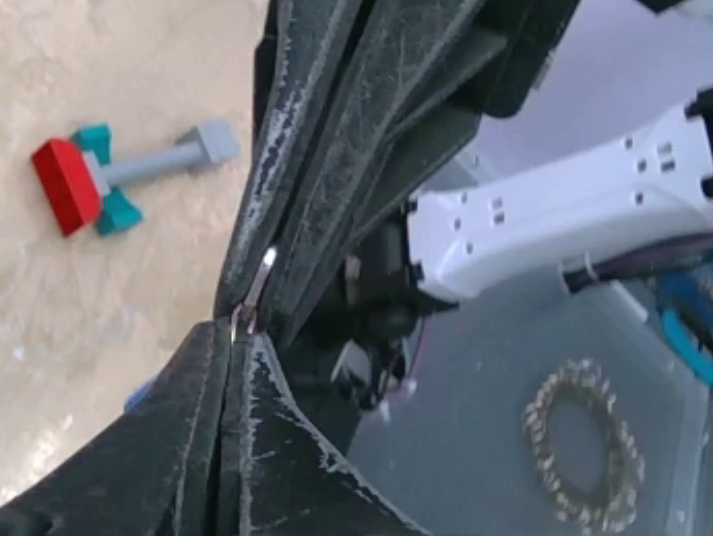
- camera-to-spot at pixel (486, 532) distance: 30.5 inches
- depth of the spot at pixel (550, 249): 22.0 inches
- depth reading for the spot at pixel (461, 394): 31.7 inches
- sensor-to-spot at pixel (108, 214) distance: 23.8 inches
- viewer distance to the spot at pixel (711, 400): 42.8 inches
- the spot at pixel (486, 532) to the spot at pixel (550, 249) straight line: 12.5 inches
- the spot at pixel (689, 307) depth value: 44.2 inches
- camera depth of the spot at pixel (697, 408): 41.8 inches
